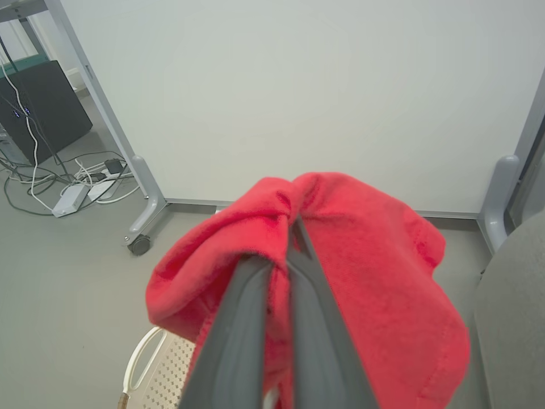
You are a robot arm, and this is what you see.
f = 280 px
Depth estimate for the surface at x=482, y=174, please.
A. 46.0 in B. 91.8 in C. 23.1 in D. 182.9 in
C
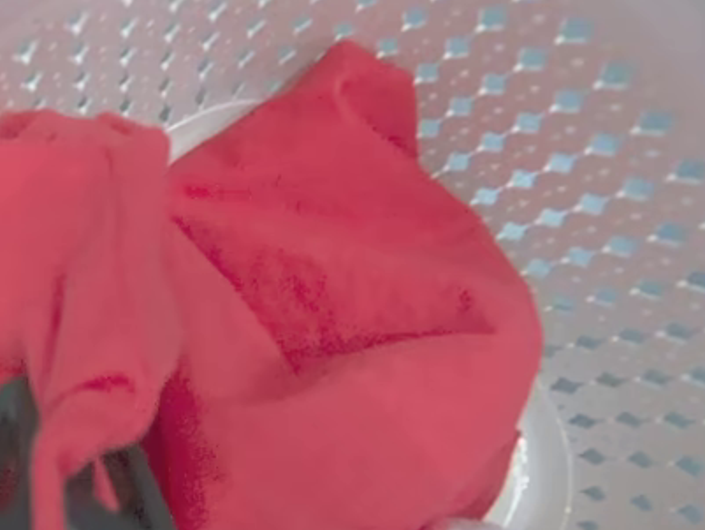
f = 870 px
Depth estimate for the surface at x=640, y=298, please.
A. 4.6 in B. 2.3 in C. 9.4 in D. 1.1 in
C
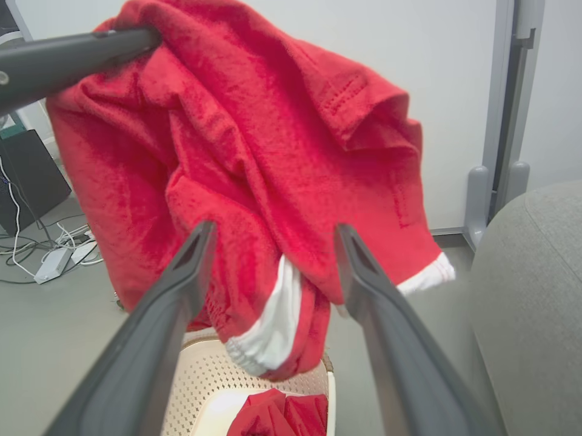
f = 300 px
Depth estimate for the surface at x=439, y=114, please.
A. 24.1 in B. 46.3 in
A
